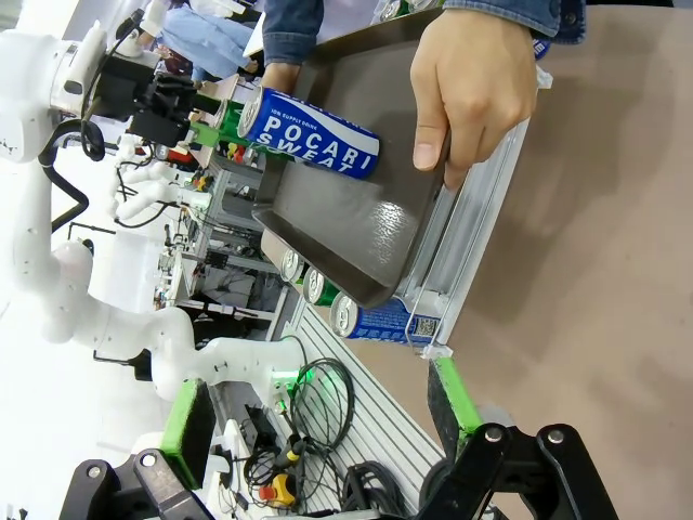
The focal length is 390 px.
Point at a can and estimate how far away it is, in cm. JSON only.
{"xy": [279, 121], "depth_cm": 31.9}
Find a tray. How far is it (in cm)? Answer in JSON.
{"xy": [357, 230], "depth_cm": 39.7}
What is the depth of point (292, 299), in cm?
286.8
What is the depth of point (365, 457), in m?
0.772
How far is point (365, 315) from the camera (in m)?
0.411
